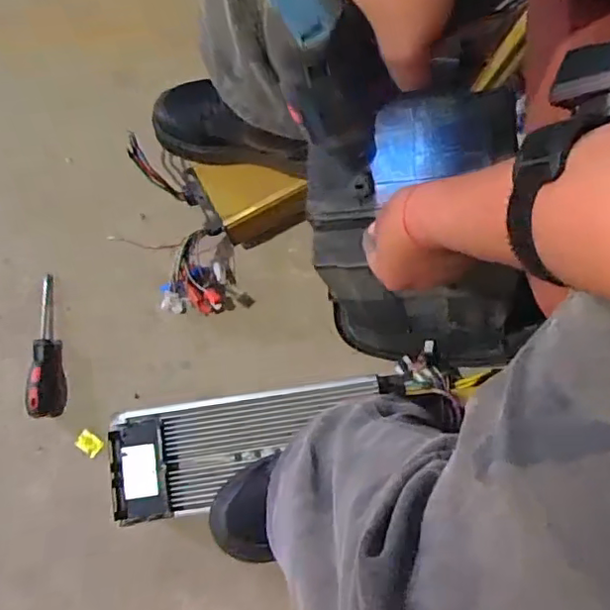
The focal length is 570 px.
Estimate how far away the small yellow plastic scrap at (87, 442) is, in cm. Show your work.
Edge pixels: (79, 434), (99, 452)
Physical span across the line of sight: about 3.7 cm
Span in the image = sqrt((99 - 79)^2 + (452 - 434)^2) = 27 px
Distance = focal length * physical span / span in the image = 570 * 3.7 / 27 = 78.1 cm
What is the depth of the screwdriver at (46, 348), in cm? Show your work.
Edge pixels: (46, 274), (46, 417)
Physical span across the line of sight: about 19.6 cm
Span in the image = 417 - 274 = 143 px
Distance = focal length * physical span / span in the image = 570 * 19.6 / 143 = 78.1 cm
